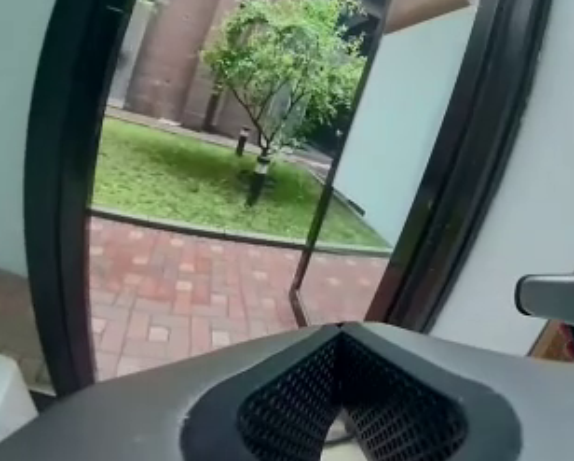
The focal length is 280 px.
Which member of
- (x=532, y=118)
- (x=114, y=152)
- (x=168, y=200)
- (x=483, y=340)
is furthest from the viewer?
(x=114, y=152)

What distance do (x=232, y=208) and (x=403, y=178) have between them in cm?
213.2

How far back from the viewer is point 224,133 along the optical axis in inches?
254.34

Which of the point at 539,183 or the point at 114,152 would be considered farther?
the point at 114,152

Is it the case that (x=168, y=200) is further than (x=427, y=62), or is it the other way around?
(x=168, y=200)

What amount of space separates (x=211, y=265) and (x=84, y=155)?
5.124ft

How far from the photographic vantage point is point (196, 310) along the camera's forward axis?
1503 mm

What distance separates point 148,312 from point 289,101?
3169mm

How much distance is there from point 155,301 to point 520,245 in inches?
62.14

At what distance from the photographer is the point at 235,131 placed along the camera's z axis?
6465 millimetres

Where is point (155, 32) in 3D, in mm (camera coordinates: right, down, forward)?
(-3193, -4317, 5236)

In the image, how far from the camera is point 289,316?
1.664 meters

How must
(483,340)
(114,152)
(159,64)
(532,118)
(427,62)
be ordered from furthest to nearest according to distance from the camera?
(159,64)
(114,152)
(427,62)
(483,340)
(532,118)

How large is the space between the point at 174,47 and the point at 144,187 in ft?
16.021

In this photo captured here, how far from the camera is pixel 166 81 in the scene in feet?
18.995

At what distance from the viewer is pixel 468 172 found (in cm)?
62.4

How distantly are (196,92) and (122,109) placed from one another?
1.864 metres

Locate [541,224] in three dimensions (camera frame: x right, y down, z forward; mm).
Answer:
(609, 16, 524)

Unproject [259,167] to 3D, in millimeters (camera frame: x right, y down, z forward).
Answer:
(-274, -614, 2720)

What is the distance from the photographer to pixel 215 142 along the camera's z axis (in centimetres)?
543.4

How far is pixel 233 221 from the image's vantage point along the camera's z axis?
8.230ft

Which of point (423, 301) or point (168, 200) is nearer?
point (423, 301)

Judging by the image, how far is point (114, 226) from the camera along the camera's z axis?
6.248ft
